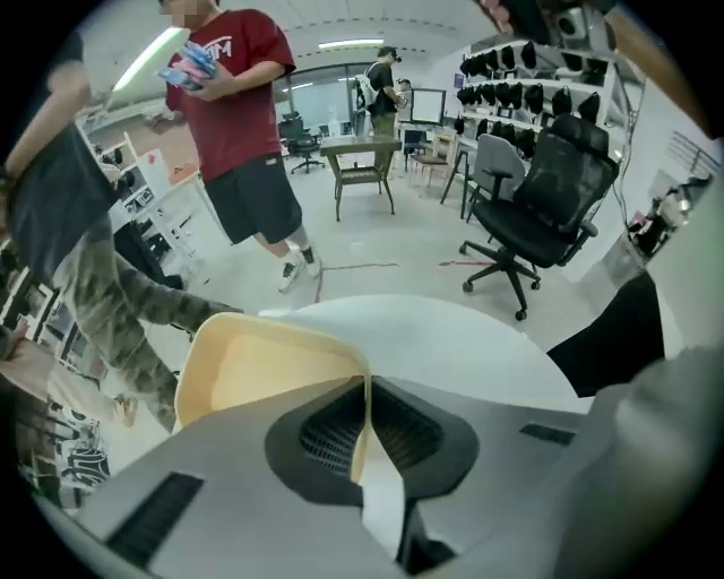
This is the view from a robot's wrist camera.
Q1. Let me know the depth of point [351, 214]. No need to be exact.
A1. 1.58 m.

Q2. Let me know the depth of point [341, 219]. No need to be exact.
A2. 1.54 m.

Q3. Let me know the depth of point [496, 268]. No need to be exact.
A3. 0.90 m.

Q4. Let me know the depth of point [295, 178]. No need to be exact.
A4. 2.44 m.

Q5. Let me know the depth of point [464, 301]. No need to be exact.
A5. 0.97 m.

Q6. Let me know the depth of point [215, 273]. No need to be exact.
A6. 1.30 m.

